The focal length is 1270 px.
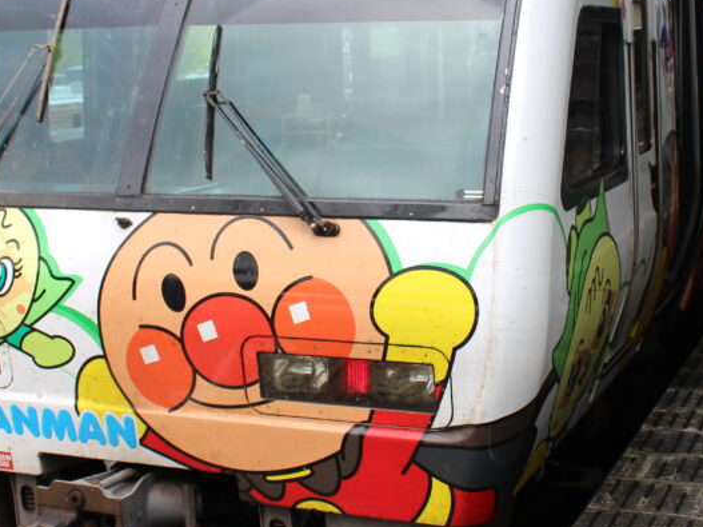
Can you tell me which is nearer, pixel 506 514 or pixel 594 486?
pixel 506 514

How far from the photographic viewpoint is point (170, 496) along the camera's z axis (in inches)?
142

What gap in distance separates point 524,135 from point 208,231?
881 mm

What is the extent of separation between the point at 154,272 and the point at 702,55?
3.38 metres

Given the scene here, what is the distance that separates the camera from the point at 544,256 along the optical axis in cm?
320

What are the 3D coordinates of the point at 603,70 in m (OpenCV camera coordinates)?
(0.79, -0.61, 3.92)

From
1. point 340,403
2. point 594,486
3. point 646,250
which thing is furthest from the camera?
point 594,486

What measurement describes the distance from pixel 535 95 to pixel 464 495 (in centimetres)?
105

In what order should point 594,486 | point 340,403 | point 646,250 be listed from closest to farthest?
point 340,403 < point 646,250 < point 594,486

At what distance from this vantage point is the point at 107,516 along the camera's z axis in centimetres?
378

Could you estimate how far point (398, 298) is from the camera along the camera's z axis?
317 centimetres

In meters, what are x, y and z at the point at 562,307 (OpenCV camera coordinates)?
(0.56, 0.12, 3.35)

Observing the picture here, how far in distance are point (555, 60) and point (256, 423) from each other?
1.25 m

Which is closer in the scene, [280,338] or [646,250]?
[280,338]

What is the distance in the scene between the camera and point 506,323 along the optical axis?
123 inches

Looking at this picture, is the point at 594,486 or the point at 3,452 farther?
the point at 594,486

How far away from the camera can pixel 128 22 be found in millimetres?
3820

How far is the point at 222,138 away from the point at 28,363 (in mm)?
843

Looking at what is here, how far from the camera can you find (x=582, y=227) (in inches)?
140

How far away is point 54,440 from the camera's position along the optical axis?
3.68 metres

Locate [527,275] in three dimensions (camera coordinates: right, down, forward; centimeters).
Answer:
(44, 3, 315)

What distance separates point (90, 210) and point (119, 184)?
11cm

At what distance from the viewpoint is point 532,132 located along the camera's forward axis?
10.8 ft
